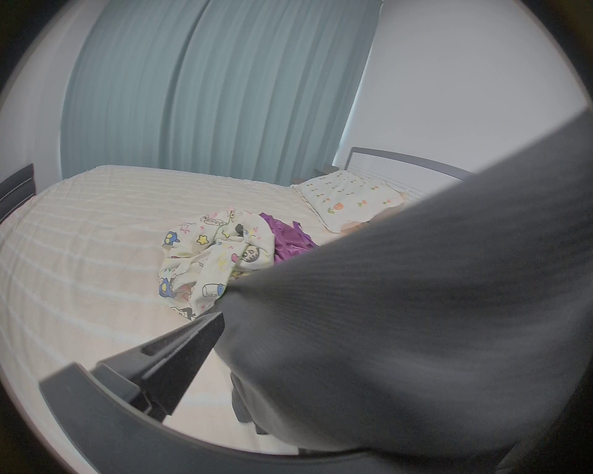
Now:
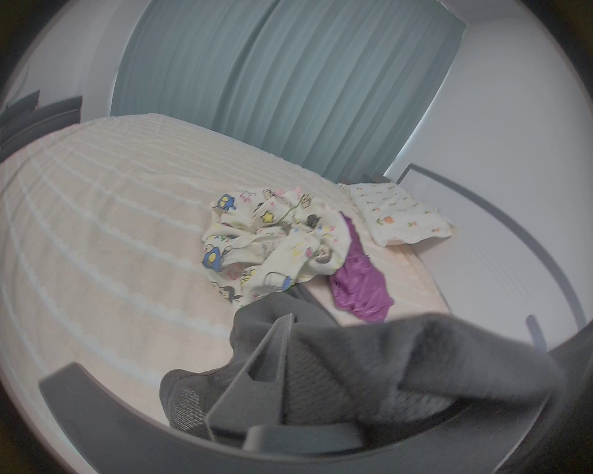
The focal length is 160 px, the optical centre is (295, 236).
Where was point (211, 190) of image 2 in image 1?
[162, 229]
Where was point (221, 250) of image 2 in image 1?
[169, 279]
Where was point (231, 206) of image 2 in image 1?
[175, 241]
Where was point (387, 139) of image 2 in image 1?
[326, 130]
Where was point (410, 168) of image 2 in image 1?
[353, 151]
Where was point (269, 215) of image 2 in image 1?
[203, 238]
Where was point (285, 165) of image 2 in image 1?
[233, 183]
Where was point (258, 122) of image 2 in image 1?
[201, 148]
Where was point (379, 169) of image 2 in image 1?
[327, 160]
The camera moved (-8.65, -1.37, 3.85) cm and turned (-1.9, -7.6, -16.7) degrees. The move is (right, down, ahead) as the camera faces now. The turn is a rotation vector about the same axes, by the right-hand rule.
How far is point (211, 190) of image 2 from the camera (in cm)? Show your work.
In image 1: (162, 229)
Lens distortion: too large to triangulate
Depth by eye ≈ 38.5 cm
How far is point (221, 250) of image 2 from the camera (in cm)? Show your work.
In image 1: (169, 279)
Lens distortion: too large to triangulate
Depth by eye ≈ 20.9 cm
